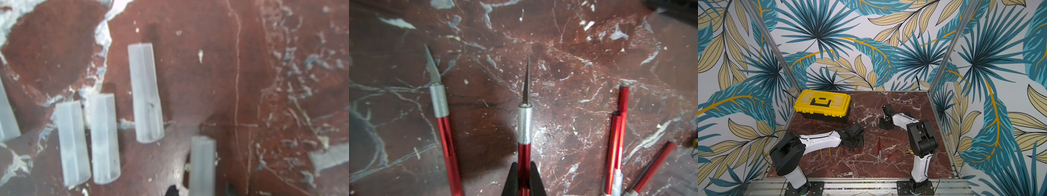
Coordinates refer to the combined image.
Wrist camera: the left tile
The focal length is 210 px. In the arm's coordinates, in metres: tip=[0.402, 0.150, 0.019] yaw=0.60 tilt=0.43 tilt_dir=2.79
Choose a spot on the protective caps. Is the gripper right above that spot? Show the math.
Protective caps: at (103, 138)
Spot straight below the gripper: (200, 195)
Offset right in the image ~ -0.049 m
Offset up in the image ~ 0.021 m
Image right, in the arm's axes = (cos(yaw), sin(yaw)) = (cos(0.60), sin(0.60)) = (0.825, 0.565)
Image up, in the arm's axes = (-sin(yaw), cos(yaw)) = (-0.565, 0.825)
Move = offset right * image right + offset up * image up = -0.049 * (0.825, 0.565) + 0.021 * (-0.565, 0.825) = (-0.052, -0.010) m
Goal = tip + move = (0.402, 0.150) + (-0.052, -0.010) = (0.350, 0.140) m
Length of the move = sqrt((-0.052)**2 + (-0.010)**2) = 0.053 m
Lined up (within 0.02 m)? 0.053 >= 0.02, so no
